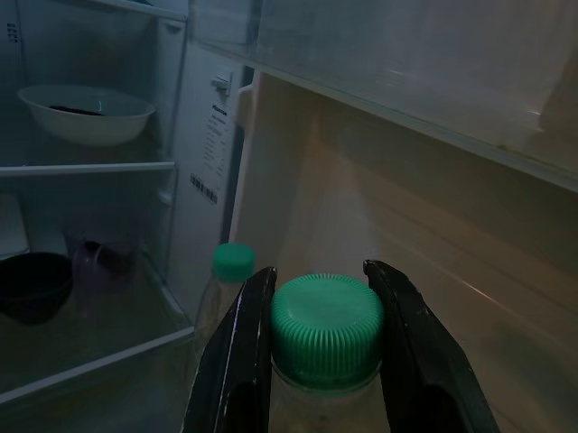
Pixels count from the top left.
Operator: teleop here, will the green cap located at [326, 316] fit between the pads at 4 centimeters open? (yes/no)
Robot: yes
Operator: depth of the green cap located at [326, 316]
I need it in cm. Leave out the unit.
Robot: 8.1
